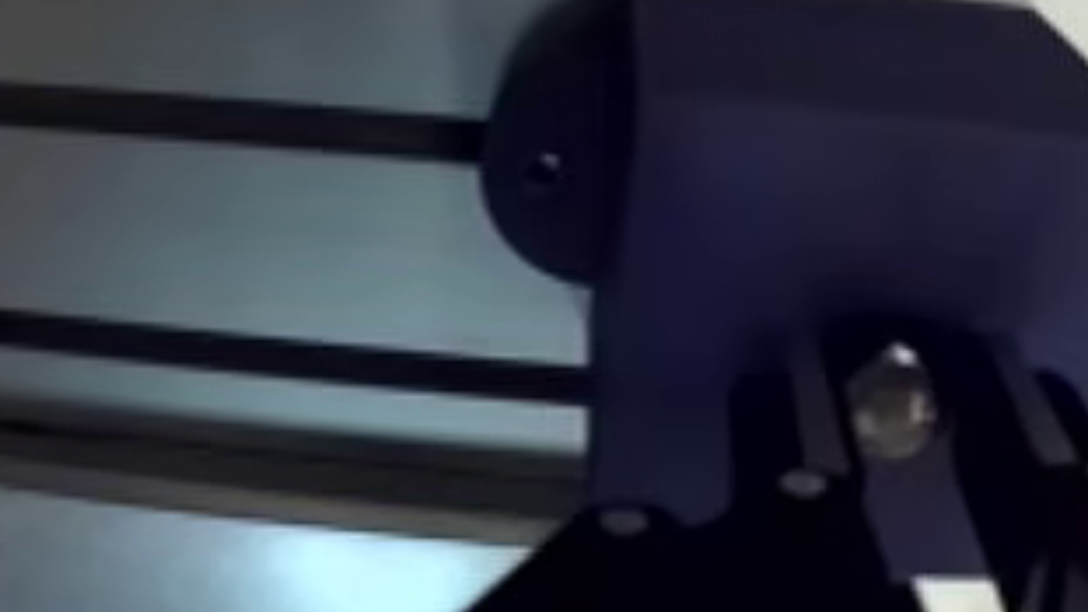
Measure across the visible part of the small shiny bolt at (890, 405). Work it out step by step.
Physical span ≈ 1.5 cm
Edge pixels: (878, 355), (904, 460)
Span in pixels = √((904 − 878)² + (460 − 355)²) = 108 px
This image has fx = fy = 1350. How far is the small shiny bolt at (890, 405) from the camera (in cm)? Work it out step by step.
Distance = focal length × physical span ÷ span in pixels = 1350 × 1.5 ÷ 108 = 18.8 cm
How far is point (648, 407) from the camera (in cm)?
18.5
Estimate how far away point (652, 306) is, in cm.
17.8
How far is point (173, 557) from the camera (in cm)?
26.8
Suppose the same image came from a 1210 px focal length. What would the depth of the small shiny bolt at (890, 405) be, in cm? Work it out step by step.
Distance = focal length × physical span ÷ span in pixels = 1210 × 1.5 ÷ 108 = 16.8 cm
